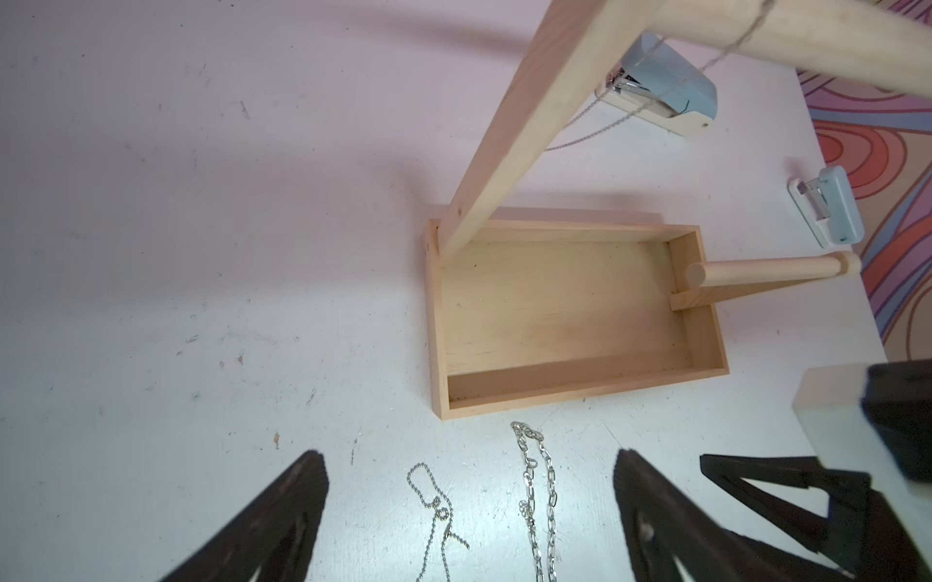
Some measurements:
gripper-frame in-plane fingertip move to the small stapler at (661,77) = Right: 0.218 m; up: 0.119 m.
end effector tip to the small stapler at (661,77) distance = 0.438 m.
